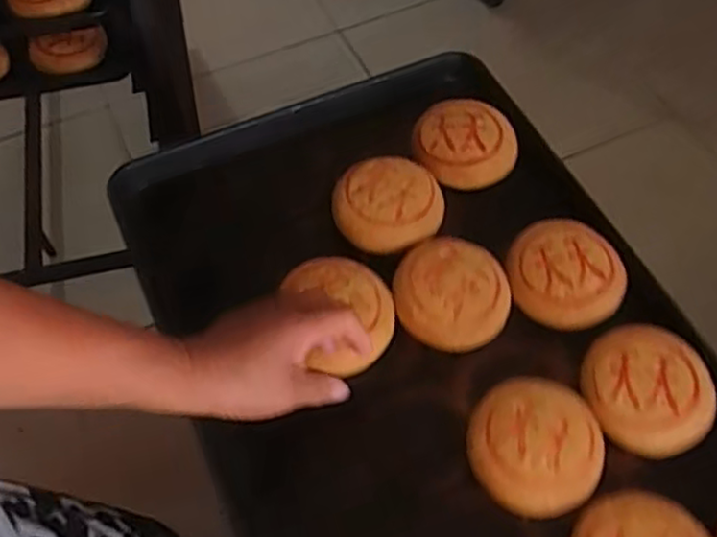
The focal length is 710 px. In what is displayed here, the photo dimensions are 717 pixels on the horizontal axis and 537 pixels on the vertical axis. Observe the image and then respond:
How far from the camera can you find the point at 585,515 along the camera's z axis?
1.717 feet

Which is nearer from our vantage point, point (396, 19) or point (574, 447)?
point (574, 447)

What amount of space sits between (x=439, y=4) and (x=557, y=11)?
30.9cm

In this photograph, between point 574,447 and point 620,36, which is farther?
point 620,36

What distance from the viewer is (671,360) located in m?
0.564

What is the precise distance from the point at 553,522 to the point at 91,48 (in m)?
0.792

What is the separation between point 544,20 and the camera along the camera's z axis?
6.058 ft

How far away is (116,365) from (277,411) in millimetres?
104

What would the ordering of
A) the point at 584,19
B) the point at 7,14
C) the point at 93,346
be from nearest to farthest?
the point at 93,346 < the point at 7,14 < the point at 584,19

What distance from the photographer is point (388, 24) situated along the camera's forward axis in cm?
188.2

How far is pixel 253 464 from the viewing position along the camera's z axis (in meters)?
0.602

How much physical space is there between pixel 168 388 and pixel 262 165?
13.70 inches

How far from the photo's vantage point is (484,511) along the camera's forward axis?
20.87 inches

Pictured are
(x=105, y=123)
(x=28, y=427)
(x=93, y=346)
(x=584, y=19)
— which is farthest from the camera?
(x=584, y=19)

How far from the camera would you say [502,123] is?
0.690 m

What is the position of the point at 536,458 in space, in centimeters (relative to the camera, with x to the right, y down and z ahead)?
(13.2, 14.2, 52.8)

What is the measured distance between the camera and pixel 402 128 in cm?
73.4

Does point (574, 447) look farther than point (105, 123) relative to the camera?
No

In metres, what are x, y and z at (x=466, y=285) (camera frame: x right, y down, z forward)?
(0.091, 0.014, 0.601)

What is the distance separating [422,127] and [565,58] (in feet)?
4.180

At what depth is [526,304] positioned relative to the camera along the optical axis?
60.8 centimetres

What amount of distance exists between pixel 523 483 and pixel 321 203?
0.365m

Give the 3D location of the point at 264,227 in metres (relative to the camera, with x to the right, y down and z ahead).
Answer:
(-0.101, -0.044, 0.766)
